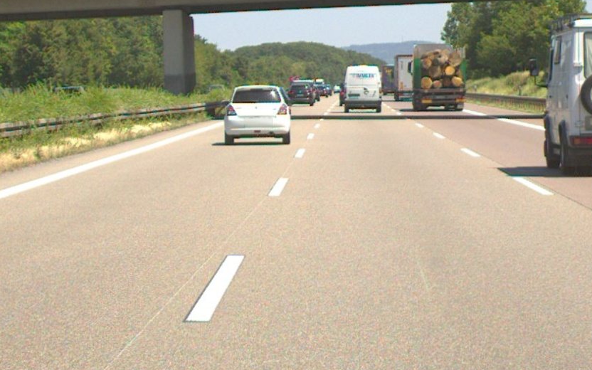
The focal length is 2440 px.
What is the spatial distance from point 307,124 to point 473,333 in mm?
45257

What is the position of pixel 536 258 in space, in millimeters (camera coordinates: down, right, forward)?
(635, 2084, 21129)

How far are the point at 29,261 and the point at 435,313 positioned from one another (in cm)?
565

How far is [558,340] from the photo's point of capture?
1448cm

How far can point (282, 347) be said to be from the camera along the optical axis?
46.4 ft

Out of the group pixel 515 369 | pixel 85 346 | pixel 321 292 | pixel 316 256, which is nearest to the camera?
pixel 515 369

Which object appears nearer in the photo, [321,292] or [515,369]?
[515,369]

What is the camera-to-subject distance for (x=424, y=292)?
17.7m

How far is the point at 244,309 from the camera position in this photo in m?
16.6

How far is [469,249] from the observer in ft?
73.5

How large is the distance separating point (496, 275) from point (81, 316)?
4.41m

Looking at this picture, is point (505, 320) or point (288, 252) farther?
point (288, 252)

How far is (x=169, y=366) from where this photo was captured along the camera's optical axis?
43.4ft

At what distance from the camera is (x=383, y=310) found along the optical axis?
53.8ft

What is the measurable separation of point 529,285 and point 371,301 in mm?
1787

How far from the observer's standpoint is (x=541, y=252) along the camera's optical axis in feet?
71.6

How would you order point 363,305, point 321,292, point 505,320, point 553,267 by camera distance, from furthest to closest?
point 553,267, point 321,292, point 363,305, point 505,320

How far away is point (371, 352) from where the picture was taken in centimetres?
1379

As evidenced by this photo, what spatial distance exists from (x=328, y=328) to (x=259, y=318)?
2.49 feet

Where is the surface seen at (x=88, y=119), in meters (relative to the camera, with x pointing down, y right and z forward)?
(-1.70, -5.48, 64.56)

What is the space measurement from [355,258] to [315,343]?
21.5ft

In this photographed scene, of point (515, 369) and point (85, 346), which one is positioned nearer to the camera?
point (515, 369)

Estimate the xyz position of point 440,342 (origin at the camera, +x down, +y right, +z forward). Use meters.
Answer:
(0.92, 0.85, 14.41)
